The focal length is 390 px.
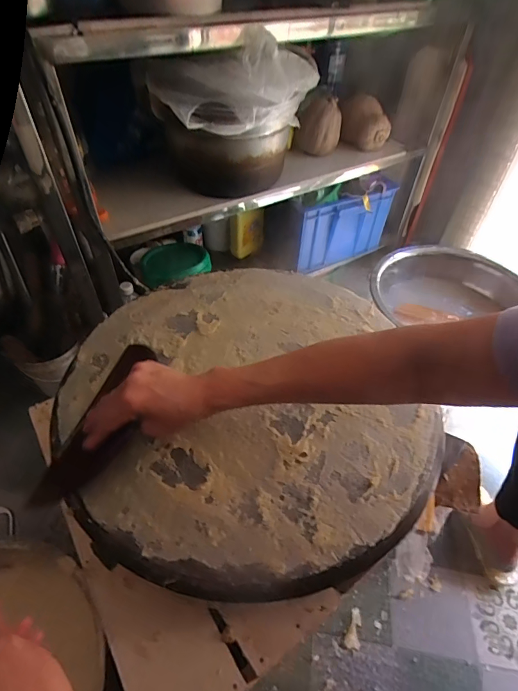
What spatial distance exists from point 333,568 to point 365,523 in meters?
0.06

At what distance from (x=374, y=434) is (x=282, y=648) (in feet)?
0.96

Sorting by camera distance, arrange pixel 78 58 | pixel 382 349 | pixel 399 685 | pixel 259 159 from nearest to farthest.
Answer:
pixel 382 349
pixel 78 58
pixel 399 685
pixel 259 159

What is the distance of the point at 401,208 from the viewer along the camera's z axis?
1375mm

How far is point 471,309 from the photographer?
84.7 centimetres

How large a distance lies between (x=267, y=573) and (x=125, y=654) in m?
0.25

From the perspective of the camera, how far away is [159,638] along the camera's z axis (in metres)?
0.49

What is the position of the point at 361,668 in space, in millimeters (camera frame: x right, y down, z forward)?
(176, 553, 665)

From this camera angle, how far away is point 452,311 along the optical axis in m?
0.85

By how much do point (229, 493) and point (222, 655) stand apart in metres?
0.23

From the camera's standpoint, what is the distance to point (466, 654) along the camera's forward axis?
68.1 cm

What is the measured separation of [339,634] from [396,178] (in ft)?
3.98

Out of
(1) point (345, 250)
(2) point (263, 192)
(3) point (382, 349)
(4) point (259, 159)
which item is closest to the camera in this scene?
(3) point (382, 349)

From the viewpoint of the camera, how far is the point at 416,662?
67.2 centimetres

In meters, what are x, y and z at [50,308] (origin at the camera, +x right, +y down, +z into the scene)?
(-0.488, -0.086, 0.909)

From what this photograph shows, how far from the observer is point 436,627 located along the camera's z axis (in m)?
0.71

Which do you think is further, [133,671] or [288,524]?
[133,671]

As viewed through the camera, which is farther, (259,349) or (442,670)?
(442,670)

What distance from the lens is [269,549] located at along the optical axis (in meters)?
0.38

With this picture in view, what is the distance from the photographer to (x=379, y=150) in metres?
1.15

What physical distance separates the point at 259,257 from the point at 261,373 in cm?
98.2

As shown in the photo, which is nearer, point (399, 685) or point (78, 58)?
point (78, 58)

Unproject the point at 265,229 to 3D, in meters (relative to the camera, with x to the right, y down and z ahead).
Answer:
(0.019, -0.369, 1.234)
